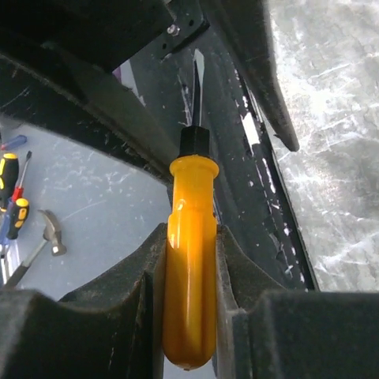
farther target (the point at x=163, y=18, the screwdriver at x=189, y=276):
The point at x=163, y=18.
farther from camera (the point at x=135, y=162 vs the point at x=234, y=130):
The point at x=234, y=130.
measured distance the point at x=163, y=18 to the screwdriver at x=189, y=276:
10.6cm.
